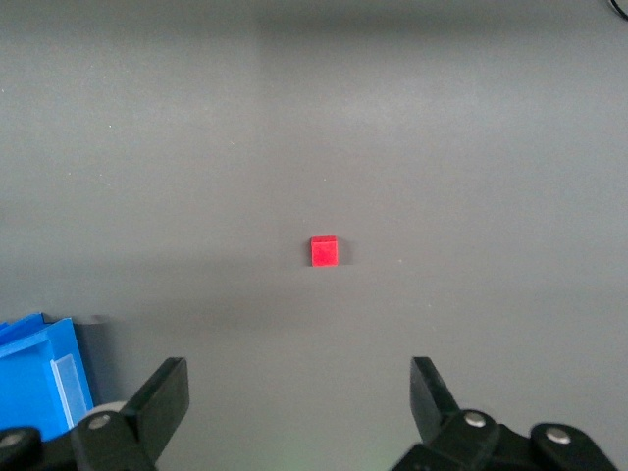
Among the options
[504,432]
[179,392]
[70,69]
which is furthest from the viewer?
[70,69]

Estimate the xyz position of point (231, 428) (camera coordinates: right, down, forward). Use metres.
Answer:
(-0.144, 0.322, 0.634)

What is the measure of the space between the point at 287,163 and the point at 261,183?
0.158 feet

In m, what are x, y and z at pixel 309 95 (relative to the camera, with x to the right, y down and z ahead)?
(-0.010, -0.194, 0.520)

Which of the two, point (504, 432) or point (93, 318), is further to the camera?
point (93, 318)

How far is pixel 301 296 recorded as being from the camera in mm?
583

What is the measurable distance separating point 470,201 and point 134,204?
490 millimetres

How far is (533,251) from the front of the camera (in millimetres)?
567

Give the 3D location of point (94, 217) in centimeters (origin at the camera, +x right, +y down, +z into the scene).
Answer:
(-32.8, -2.9, 55.7)

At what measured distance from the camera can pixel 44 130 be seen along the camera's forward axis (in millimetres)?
531

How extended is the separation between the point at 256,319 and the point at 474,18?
1.722ft

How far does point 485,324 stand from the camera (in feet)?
1.944

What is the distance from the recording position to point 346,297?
1.914 ft

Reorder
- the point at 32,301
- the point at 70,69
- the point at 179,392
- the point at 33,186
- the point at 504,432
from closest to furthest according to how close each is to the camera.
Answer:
the point at 504,432 < the point at 179,392 < the point at 70,69 < the point at 33,186 < the point at 32,301

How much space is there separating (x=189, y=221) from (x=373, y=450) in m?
0.488

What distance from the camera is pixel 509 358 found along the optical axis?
0.605 m

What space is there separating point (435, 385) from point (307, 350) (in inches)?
19.62

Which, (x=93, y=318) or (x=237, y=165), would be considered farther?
(x=93, y=318)

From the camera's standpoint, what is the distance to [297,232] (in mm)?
561

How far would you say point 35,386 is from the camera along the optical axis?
0.602 m

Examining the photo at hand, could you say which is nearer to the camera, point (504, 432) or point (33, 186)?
point (504, 432)

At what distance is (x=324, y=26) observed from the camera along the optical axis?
0.501 m

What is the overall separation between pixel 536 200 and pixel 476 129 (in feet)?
0.458
